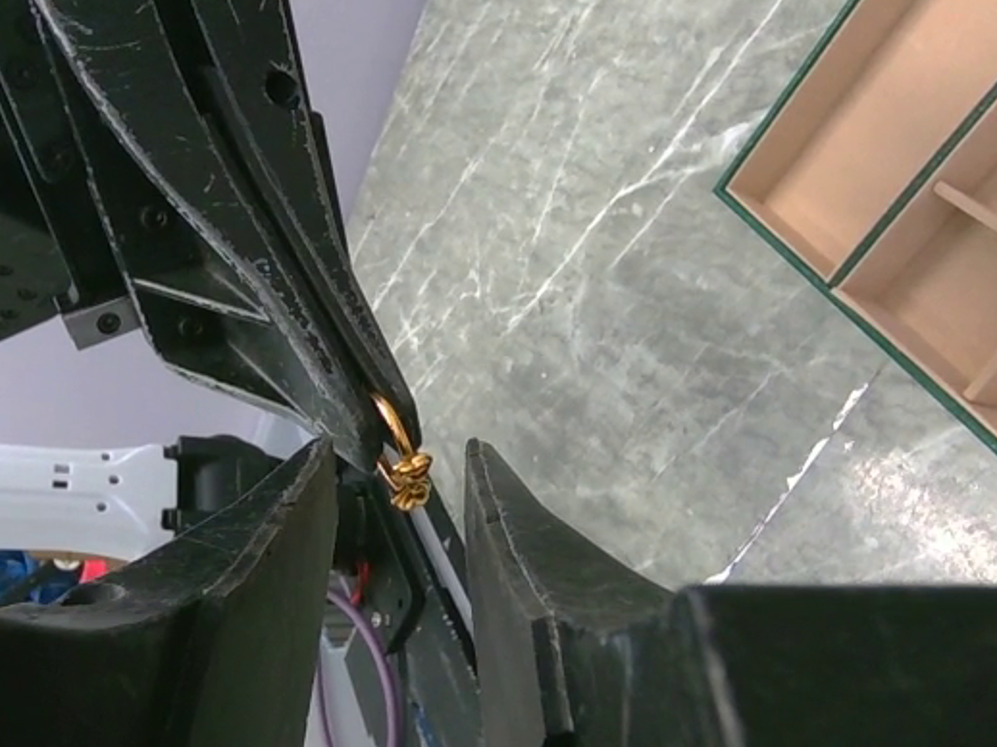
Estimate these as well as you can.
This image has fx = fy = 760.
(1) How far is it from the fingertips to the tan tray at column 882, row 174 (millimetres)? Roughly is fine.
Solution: around 205mm
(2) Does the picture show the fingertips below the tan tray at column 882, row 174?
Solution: yes
